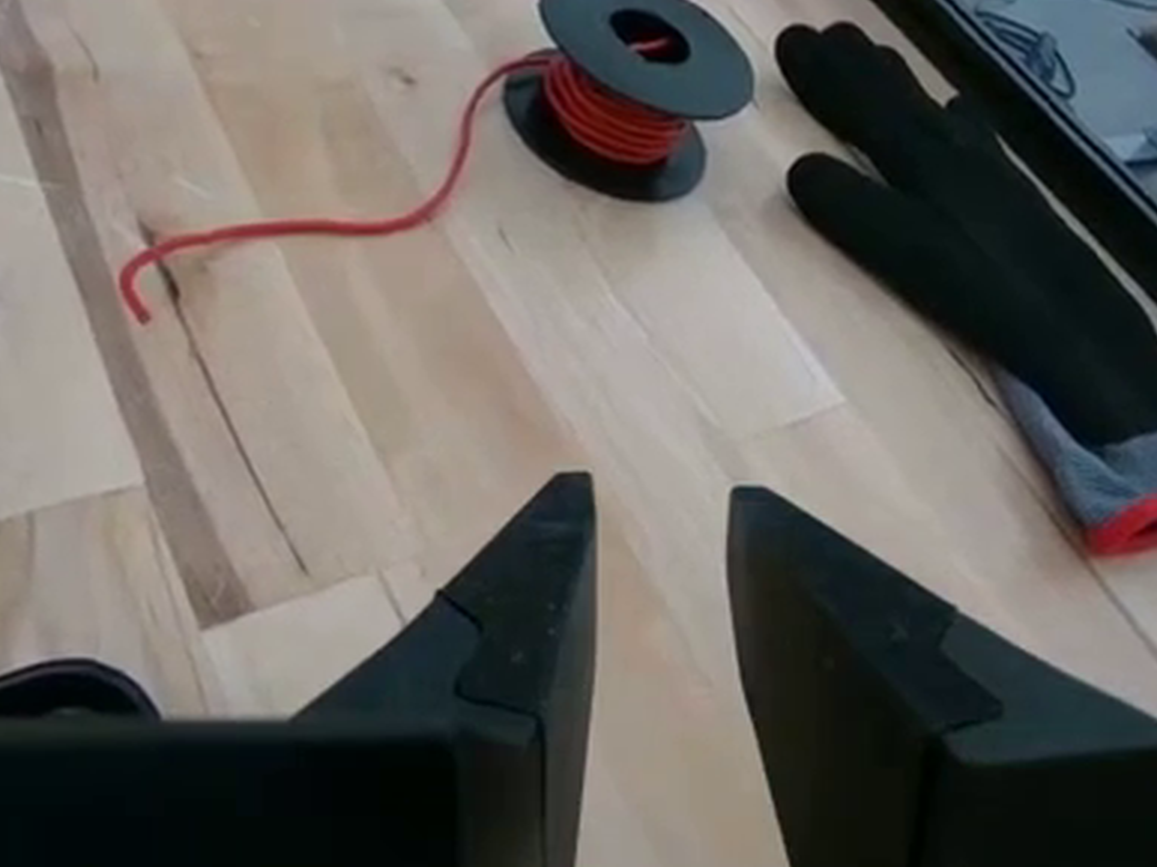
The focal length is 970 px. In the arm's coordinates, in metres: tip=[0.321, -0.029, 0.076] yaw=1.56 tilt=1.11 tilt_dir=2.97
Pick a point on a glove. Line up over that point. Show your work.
Glove: at (946, 228)
Going straight down, the gripper lands at: (480, 768)
Offset right in the image ~ 0.136 m
Offset up in the image ~ 0.175 m
Image right, in the arm's axes = (cos(yaw), sin(yaw)) = (cos(1.56), sin(1.56)) = (0.011, 1.000)
Image up, in the arm's axes = (-sin(yaw), cos(yaw)) = (-1.000, 0.011)
Move = offset right * image right + offset up * image up = 0.136 * (0.011, 1.000) + 0.175 * (-1.000, 0.011) = (-0.174, 0.138) m
Target = tip + move = (0.321, -0.029) + (-0.174, 0.138) = (0.147, 0.109) m
Length of the move = sqrt((-0.174)**2 + 0.138**2) = 0.222 m
Already lined up (within 0.02 m)? 0.222 >= 0.02, so no
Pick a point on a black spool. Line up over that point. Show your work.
Black spool: at (608, 10)
Going straight down, the gripper lands at: (480, 768)
Offset right in the image ~ 0.015 m
Offset up in the image ~ 0.204 m
Image right, in the arm's axes = (cos(yaw), sin(yaw)) = (cos(1.56), sin(1.56)) = (0.011, 1.000)
Image up, in the arm's axes = (-sin(yaw), cos(yaw)) = (-1.000, 0.011)
Move = offset right * image right + offset up * image up = 0.015 * (0.011, 1.000) + 0.204 * (-1.000, 0.011) = (-0.204, 0.017) m
Target = tip + move = (0.321, -0.029) + (-0.204, 0.017) = (0.117, -0.012) m
Length of the move = sqrt((-0.204)**2 + 0.017**2) = 0.205 m
Already lined up (within 0.02 m)? 0.205 >= 0.02, so no
